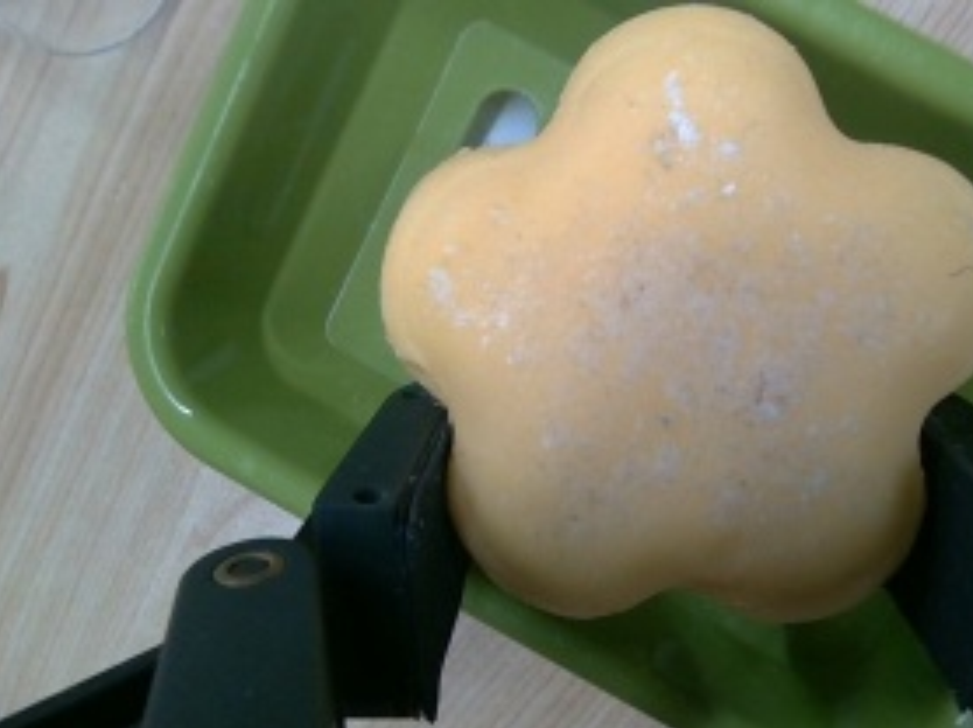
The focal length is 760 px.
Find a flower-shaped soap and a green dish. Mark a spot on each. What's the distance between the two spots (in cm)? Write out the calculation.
Flower-shaped soap: at (698, 281), depth ≈ 7.4 cm
Green dish: at (358, 82), depth ≈ 11.7 cm
Gap in the image plane ≈ 6.0 cm
Depth gap = 11.7 - 7.4 = 4.3 cm
Distance = sqrt(gap in the image plane^2 + depth gap^2) = sqrt(6.0^2 + 4.3^2) = 7.4 cm
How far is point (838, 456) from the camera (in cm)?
7.8
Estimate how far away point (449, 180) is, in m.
0.081
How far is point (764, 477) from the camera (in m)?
0.078
